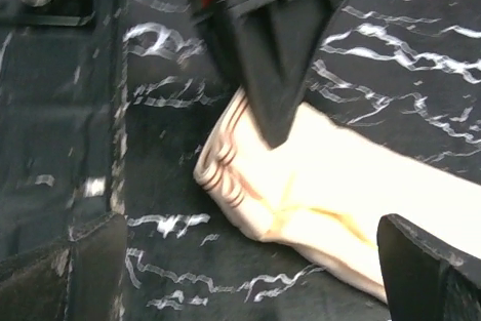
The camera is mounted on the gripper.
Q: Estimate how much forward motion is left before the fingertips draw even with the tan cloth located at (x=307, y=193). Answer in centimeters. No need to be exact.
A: 6
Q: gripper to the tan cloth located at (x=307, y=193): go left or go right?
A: right
